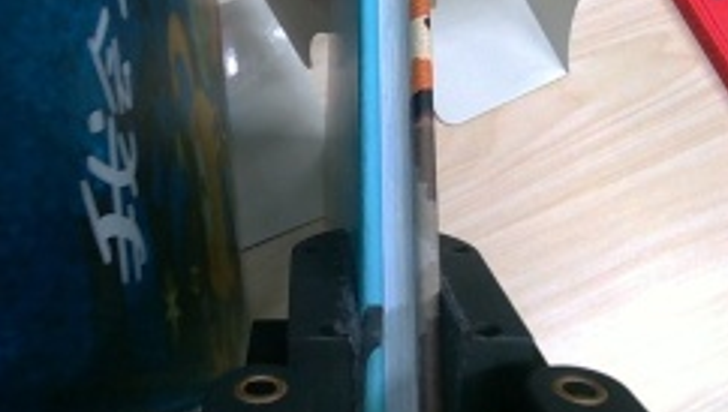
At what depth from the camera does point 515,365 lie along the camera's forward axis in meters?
0.079

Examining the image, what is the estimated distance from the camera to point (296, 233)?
354mm

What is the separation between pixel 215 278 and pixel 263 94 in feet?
0.554

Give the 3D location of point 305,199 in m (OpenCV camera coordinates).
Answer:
(-0.033, -0.003, 0.358)

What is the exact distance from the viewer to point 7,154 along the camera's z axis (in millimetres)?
74

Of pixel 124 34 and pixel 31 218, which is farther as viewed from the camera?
pixel 124 34

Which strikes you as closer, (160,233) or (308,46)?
(160,233)

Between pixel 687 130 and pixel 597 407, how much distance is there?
1.231 ft

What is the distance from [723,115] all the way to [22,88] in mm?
416

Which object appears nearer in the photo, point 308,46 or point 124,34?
point 124,34

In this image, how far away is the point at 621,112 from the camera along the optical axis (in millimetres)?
397

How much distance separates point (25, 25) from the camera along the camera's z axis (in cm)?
8.3

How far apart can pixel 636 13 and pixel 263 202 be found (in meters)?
0.256

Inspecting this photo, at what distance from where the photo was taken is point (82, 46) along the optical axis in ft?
0.346

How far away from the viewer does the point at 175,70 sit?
7.70 inches

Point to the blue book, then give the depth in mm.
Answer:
(16, 151), 76 mm

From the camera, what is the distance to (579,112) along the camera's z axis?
0.393m

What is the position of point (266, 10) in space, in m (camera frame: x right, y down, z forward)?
(-0.057, -0.112, 0.379)
